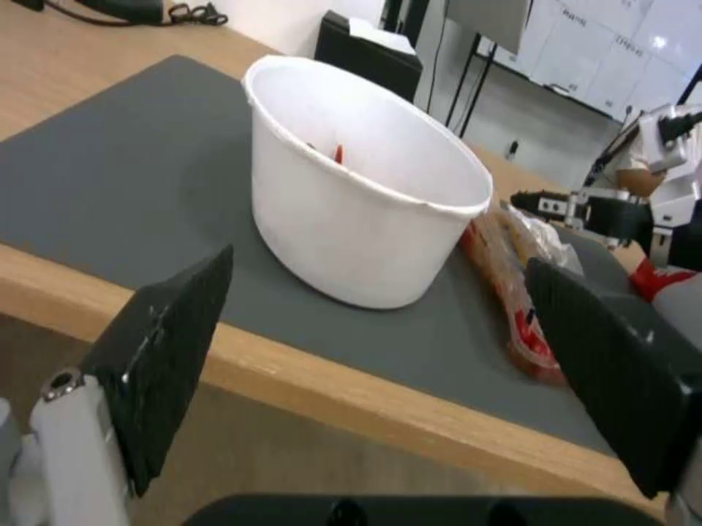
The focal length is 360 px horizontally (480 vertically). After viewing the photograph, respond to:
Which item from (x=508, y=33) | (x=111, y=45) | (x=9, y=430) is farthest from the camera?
(x=508, y=33)

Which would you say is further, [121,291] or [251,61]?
[251,61]

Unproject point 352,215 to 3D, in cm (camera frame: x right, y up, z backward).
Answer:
(0.1, 2.7, -25.2)

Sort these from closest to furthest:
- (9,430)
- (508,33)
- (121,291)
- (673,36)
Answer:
(9,430)
(121,291)
(508,33)
(673,36)

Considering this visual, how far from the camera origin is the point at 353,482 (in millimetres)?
1039

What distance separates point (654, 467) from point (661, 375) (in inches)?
0.61

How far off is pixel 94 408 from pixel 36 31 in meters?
0.557

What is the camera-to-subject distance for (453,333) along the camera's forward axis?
1.051ft

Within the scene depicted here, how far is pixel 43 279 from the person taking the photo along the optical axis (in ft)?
0.720

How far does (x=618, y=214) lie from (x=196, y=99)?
0.497 m

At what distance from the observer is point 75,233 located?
0.814 feet

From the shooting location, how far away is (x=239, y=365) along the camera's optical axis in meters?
0.230

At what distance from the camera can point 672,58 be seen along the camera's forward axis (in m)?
2.601

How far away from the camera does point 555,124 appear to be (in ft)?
9.634

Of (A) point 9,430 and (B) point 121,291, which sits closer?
(A) point 9,430

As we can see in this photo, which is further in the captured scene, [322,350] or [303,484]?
[303,484]

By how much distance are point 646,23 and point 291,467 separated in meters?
3.237

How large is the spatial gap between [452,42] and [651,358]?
296.3 centimetres

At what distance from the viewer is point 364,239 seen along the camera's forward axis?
0.263 metres

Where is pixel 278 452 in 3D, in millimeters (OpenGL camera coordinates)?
(-209, -408, -1027)

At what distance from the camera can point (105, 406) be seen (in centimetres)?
6.7

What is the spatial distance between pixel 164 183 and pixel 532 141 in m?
3.276

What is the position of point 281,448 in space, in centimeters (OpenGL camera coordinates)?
(-20.2, -40.4, -103.7)
